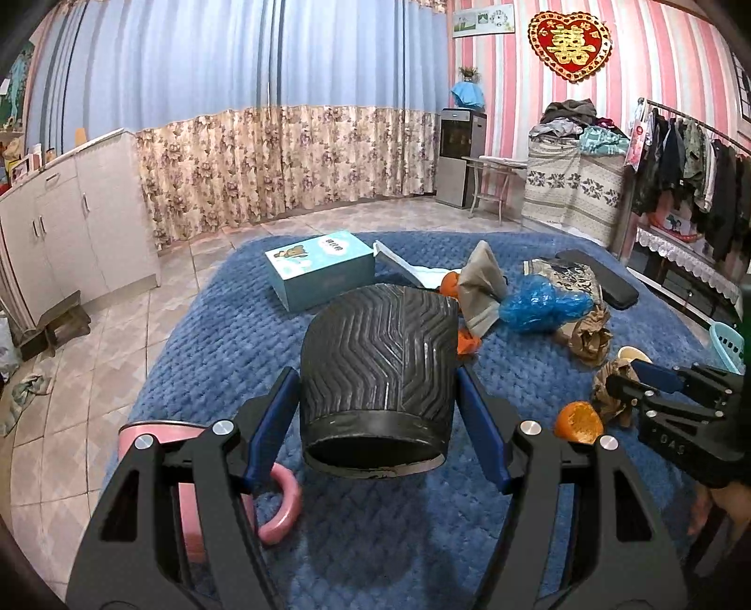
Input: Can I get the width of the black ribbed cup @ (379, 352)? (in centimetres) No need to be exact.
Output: 6 centimetres
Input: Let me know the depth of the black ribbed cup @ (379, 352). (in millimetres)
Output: 103 millimetres
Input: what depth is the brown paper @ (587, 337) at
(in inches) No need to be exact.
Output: 9 inches
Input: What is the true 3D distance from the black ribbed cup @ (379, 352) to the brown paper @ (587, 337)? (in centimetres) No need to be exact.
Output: 23 centimetres
